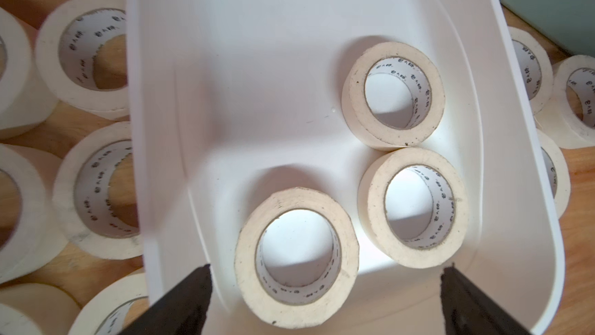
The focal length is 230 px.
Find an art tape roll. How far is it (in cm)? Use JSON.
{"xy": [392, 58], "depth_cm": 26.1}
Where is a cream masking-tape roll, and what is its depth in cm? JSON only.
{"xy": [583, 73], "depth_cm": 31.7}
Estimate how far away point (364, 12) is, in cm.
30.0
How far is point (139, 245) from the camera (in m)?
0.197
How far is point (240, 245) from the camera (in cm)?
20.5
